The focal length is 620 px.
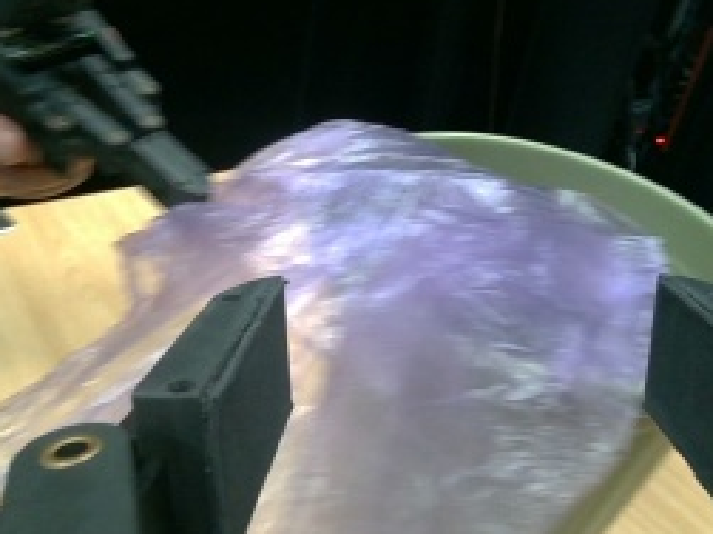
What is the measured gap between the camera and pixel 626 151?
6.343 ft

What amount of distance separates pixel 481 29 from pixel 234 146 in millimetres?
731

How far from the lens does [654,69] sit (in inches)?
74.80

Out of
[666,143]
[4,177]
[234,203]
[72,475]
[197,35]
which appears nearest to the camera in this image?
[72,475]

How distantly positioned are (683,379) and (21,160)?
0.926ft

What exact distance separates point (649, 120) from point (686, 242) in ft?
6.170

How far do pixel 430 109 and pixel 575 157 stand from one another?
142.0 cm

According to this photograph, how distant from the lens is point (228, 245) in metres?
0.249

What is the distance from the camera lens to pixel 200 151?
1.646 meters

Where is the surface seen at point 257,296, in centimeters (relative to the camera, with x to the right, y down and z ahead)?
(-1.4, 0.4, 9.4)

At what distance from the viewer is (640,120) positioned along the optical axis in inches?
75.88

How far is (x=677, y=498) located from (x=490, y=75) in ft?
4.818

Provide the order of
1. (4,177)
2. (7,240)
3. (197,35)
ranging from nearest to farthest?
(4,177)
(7,240)
(197,35)

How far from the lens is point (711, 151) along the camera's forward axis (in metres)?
1.850

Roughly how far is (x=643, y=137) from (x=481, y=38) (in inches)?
28.39

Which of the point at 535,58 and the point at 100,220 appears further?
the point at 535,58

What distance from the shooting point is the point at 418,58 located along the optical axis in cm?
172.8

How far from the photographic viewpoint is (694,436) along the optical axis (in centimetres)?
8.4

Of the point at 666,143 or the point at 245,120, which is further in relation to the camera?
the point at 666,143

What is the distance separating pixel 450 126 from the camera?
5.820 feet

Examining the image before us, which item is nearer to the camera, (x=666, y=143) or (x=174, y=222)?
(x=174, y=222)

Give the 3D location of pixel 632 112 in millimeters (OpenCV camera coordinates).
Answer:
(876, -492, 1887)

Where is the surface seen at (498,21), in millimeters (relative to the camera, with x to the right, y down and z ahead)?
(376, -648, 1600)
